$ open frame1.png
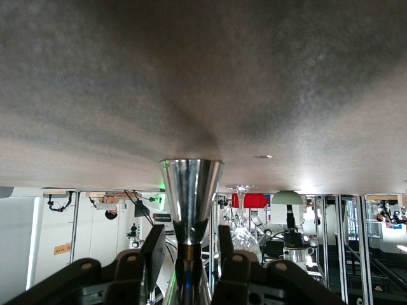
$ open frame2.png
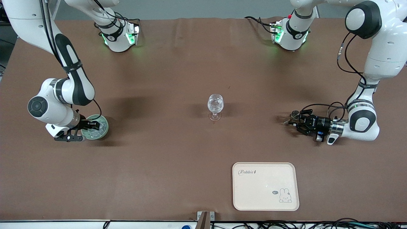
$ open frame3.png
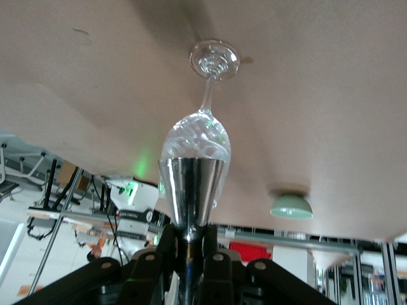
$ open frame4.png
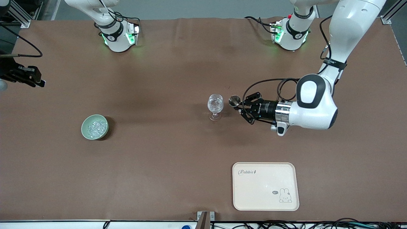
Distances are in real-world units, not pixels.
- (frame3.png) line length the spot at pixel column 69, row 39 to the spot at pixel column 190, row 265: 356 mm
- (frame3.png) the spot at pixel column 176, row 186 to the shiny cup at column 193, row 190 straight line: 9 mm
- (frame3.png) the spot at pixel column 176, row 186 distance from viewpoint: 136 mm
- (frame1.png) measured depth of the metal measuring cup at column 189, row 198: 142 mm
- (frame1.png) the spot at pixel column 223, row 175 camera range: 265 mm
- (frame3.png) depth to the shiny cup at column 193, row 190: 135 mm
